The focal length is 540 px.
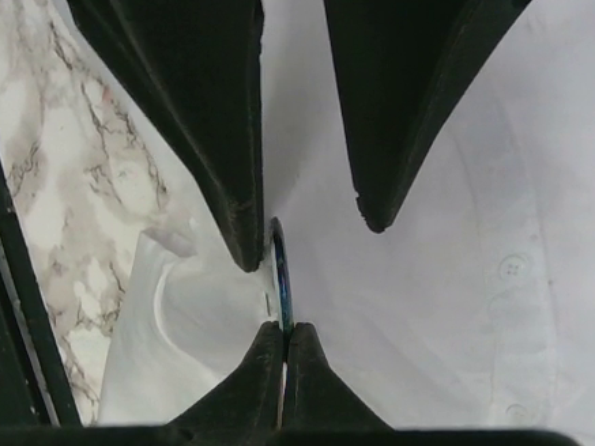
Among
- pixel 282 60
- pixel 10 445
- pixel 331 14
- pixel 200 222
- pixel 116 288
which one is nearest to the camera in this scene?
pixel 10 445

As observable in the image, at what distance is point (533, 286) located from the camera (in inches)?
10.16

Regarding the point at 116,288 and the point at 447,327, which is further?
the point at 116,288

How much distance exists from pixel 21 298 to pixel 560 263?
34.7cm

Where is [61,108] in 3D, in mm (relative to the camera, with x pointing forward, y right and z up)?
(342, -147, 71)

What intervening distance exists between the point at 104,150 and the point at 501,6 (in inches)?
11.14

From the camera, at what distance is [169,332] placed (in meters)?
0.32

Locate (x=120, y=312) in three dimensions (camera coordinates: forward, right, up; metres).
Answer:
(0.349, -0.116, -0.059)

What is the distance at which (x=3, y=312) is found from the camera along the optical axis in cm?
37.9

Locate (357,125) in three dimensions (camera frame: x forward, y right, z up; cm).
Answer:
(14.5, 1.6, 2.6)

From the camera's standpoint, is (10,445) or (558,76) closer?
(10,445)

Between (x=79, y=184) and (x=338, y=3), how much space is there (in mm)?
257

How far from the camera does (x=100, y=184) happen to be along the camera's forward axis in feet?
1.12

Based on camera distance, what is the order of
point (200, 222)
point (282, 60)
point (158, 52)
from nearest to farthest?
point (158, 52)
point (282, 60)
point (200, 222)

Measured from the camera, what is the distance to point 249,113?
10.0cm

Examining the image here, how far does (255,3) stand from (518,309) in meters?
0.22

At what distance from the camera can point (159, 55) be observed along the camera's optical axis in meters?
0.08

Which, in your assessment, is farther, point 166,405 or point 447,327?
point 166,405

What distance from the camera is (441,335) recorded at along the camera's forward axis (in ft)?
0.86

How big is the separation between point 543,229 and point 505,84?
0.07m

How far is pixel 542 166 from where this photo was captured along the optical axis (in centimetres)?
26.3

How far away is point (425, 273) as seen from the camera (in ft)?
0.88
